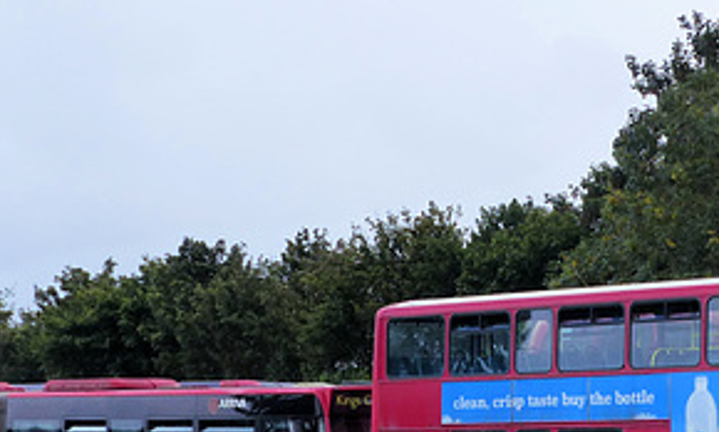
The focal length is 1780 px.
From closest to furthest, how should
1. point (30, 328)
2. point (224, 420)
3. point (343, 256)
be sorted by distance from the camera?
1. point (224, 420)
2. point (343, 256)
3. point (30, 328)

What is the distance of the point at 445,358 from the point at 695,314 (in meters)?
4.84

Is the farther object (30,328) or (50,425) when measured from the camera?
(30,328)

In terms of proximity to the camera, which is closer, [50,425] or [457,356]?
[457,356]

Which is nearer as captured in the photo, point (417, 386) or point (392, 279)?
point (417, 386)

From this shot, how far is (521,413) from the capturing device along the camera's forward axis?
85.0 feet

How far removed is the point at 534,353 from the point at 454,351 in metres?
1.52

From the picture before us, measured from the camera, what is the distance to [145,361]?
65014 millimetres

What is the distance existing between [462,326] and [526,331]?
1234mm

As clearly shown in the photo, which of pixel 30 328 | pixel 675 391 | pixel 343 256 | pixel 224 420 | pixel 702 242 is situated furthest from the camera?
pixel 30 328

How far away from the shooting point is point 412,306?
2736cm

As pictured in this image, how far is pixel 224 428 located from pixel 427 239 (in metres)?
23.8

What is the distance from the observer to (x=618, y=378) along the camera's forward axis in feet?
80.6

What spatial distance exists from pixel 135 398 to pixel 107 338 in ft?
104

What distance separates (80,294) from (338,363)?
1536 centimetres

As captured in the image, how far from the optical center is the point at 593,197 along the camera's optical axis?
2189 inches

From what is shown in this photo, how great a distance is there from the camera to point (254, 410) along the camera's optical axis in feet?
102

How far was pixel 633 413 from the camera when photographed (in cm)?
2438

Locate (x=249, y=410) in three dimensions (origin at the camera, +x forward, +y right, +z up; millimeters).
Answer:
(31086, -1910, -3379)

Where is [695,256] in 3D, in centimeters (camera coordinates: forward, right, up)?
(3743, 711, -86)

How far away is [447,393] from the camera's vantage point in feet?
88.5

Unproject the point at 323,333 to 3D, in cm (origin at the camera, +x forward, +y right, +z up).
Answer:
(5324, -107, -351)

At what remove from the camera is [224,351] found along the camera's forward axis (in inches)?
2321
